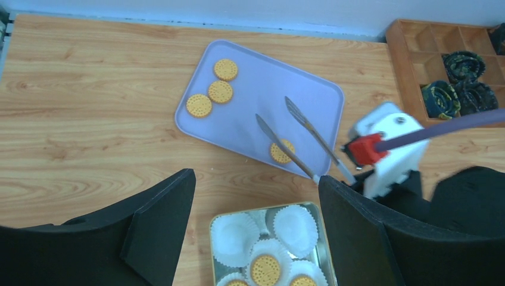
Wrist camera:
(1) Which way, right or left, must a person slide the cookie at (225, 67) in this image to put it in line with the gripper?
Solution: Right
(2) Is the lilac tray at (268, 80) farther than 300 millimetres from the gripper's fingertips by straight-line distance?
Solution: Yes
